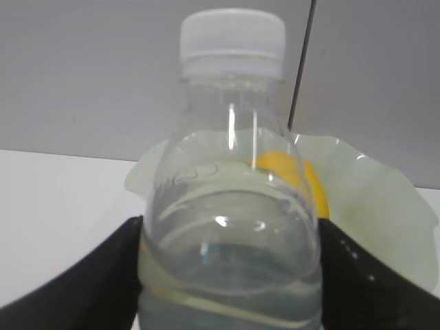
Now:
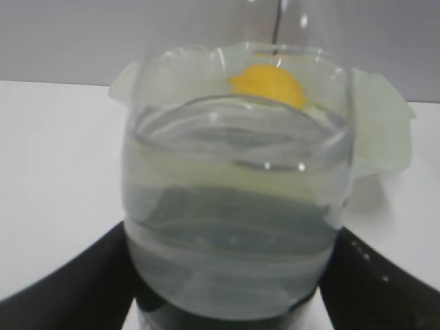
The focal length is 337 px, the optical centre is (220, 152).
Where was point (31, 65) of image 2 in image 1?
[56, 136]
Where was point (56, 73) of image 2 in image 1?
[79, 144]
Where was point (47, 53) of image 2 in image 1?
[73, 126]
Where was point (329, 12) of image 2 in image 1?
[347, 101]
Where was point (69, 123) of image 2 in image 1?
[87, 200]
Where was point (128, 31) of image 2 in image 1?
[152, 110]
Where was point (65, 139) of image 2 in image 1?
[81, 219]
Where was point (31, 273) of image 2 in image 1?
out of view
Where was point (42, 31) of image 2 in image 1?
[71, 106]
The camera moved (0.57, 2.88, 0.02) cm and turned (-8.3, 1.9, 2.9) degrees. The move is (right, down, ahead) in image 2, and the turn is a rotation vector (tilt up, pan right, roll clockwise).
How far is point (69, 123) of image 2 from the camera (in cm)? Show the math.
Match in image 1: (87, 200)
Lens distortion: small
Without the rotation = (87, 200) rotated by (8.3, -1.9, -2.9) degrees = (77, 158)
Shift in y = 158 − 123 = 35 px
Pixels from centre = 158 − 152 = 6 px
Depth = (focal length × move down − pixels from centre × move ahead) / shift = (337 × 2.88 − 6 × 0.02) / 35 = (970.56 − 0.12) / 35 = 970.44 / 35 = 27.7 cm
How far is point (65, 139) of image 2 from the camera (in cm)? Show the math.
Match in image 1: (81, 219)
Lens distortion: small
Without the rotation = (81, 219) rotated by (8.3, -1.9, -2.9) degrees = (73, 177)
Shift in y = 177 − 139 = 38 px
Pixels from centre = 177 − 152 = 25 px
Depth = (focal length × move down − pixels from centre × move ahead) / shift = (337 × 2.88 − 25 × 0.02) / 38 = (970.56 − 0.5) / 38 = 970.06 / 38 = 25.5 cm
